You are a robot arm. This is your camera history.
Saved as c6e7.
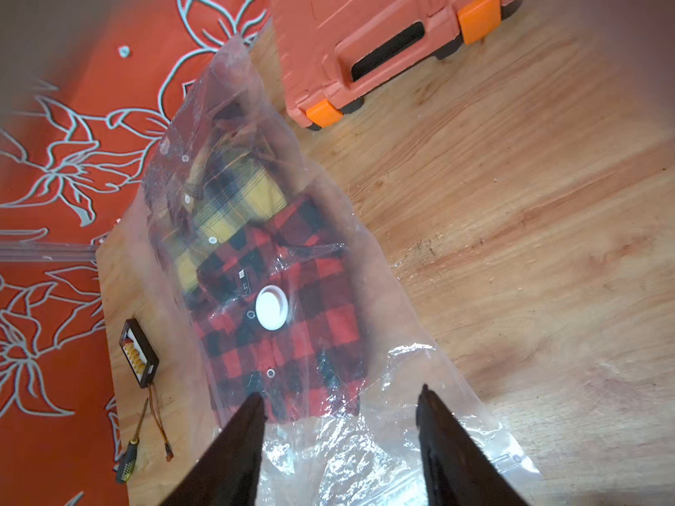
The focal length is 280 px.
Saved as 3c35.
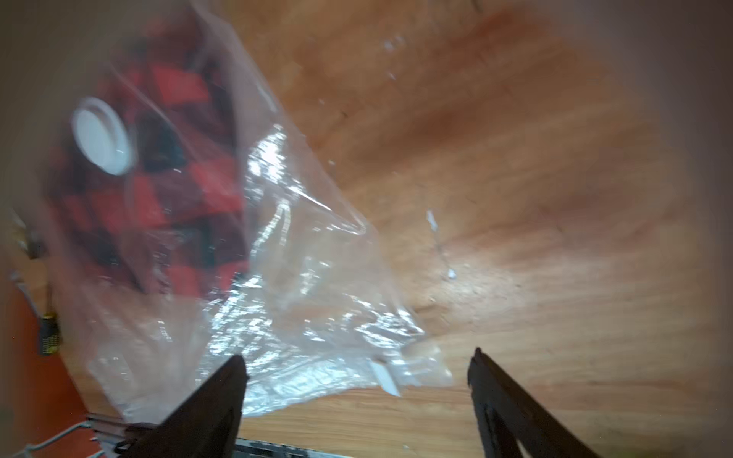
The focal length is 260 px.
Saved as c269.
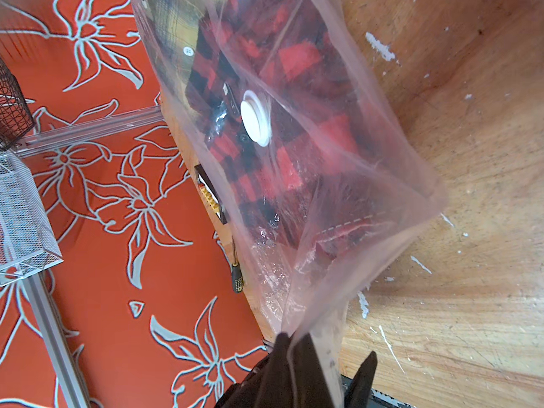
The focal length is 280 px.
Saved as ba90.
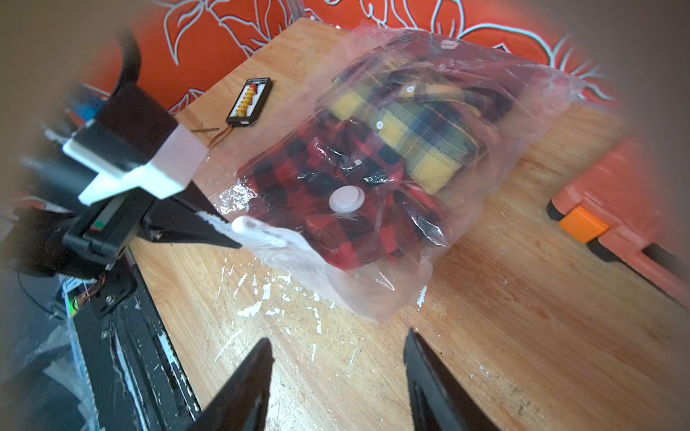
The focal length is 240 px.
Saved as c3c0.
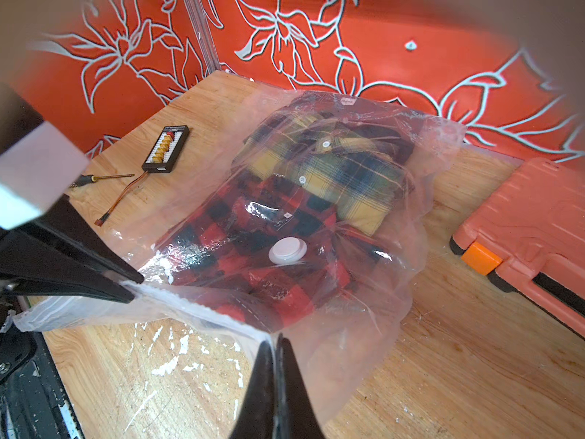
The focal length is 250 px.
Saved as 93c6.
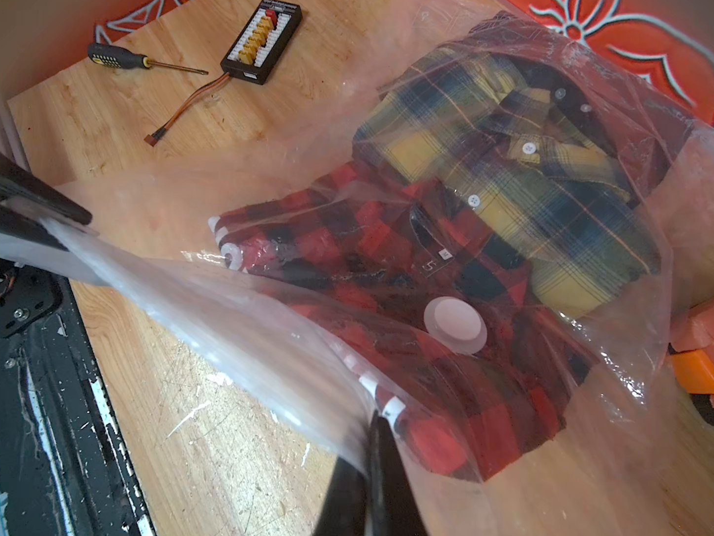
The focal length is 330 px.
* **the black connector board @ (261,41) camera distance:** 0.493 m
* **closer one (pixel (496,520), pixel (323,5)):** pixel (496,520)
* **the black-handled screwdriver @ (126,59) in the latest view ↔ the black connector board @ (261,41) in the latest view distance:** 0.215 m
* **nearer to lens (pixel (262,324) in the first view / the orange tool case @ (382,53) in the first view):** the orange tool case @ (382,53) in the first view
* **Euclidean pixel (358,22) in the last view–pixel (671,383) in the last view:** 0.593 m
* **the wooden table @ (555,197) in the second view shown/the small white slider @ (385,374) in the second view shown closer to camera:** the wooden table
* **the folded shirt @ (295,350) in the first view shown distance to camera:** 0.359 m
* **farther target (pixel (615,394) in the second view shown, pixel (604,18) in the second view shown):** pixel (615,394) in the second view shown
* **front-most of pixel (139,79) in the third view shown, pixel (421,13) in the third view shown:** pixel (421,13) in the third view shown
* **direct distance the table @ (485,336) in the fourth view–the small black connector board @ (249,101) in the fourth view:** 0.626 m
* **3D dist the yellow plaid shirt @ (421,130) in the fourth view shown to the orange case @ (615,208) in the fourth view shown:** 0.230 m
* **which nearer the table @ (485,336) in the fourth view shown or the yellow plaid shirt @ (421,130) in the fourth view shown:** the table
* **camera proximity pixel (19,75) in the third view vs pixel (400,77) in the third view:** pixel (400,77) in the third view
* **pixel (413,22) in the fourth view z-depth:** 0.557 m
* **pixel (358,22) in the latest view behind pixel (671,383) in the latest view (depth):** 0.199 m
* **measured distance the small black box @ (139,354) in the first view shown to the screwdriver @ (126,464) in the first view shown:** 0.247 m
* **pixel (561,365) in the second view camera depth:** 0.147 m
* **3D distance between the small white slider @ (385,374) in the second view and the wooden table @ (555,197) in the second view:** 0.163 m
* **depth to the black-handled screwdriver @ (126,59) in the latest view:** 0.514 m
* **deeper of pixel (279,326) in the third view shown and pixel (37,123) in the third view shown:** pixel (37,123) in the third view shown
